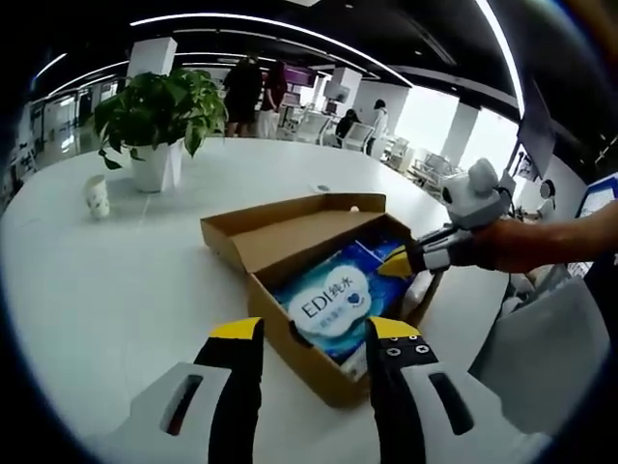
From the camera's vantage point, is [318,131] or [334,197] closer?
[334,197]

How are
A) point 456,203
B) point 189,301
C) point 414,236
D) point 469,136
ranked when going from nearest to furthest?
point 456,203 → point 189,301 → point 414,236 → point 469,136

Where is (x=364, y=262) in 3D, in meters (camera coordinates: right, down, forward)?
(0.070, 0.046, 0.288)

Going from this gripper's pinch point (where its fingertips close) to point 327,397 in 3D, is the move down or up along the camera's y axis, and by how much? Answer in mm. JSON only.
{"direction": "down", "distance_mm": 122}

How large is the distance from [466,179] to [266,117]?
2865 mm

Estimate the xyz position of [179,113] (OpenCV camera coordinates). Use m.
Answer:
(-0.277, -0.236, 0.293)

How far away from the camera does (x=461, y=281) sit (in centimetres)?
41.6

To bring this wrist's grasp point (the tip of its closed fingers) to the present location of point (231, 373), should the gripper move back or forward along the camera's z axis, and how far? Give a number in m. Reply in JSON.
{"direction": "back", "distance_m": 0.068}

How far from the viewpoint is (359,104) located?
5919 millimetres

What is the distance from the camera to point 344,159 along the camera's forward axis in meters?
1.035

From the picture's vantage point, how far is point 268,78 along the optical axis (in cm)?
218.2

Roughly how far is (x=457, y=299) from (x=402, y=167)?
15.144 feet

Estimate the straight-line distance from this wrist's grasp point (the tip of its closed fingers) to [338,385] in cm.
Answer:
8.7

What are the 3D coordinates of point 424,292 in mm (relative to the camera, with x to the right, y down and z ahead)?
(161, 92, 265)

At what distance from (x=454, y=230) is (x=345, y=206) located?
0.852 ft

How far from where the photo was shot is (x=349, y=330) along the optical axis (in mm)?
222

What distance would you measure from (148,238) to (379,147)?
4456mm

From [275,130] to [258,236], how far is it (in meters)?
2.869

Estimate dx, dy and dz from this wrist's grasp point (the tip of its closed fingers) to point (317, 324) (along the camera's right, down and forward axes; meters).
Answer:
(0.004, 0.058, 0.096)

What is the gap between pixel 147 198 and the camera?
36.1cm

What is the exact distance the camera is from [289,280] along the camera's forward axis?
251 mm

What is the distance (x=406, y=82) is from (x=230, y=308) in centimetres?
657.4

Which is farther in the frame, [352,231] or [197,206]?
[197,206]

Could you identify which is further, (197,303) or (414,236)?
(414,236)

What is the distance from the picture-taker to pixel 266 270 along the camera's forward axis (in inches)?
8.29

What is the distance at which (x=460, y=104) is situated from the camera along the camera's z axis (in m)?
3.452

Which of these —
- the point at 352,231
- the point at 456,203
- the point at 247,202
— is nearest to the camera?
the point at 456,203
